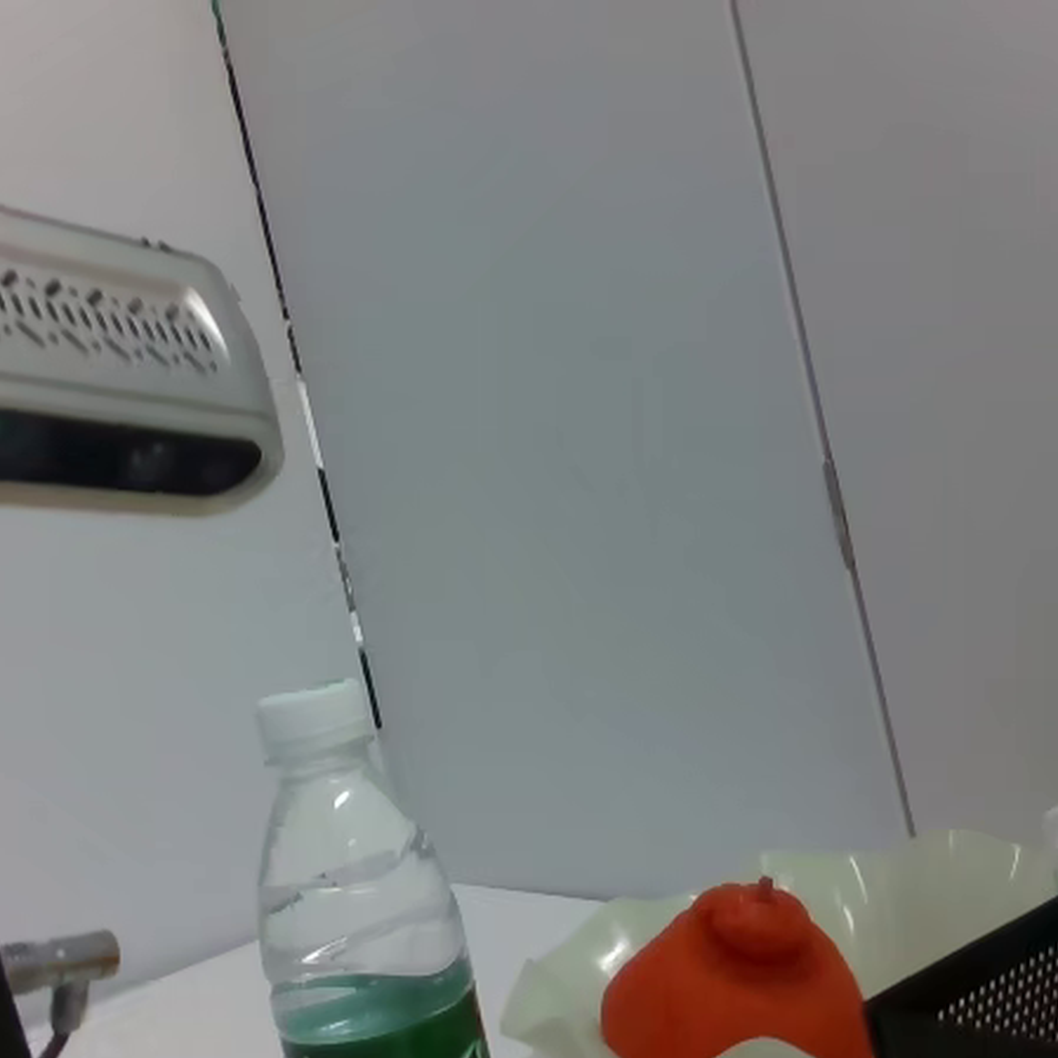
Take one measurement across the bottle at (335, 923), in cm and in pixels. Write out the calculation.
Real size ≈ 5.7 cm
Endpoints: (261, 939), (452, 899)
Apparent size = √((452 - 261)² + (939 - 899)²) = 195 px
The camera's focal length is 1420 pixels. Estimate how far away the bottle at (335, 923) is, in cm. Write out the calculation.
Distance = focal length · real size / apparent size = 1420 · 5.7 / 195 = 41.5 cm
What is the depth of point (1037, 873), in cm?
53.4
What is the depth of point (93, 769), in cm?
85.1
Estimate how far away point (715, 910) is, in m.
0.485
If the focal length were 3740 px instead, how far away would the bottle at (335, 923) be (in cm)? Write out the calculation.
Distance = focal length · real size / apparent size = 3740 · 5.7 / 195 = 109.3 cm
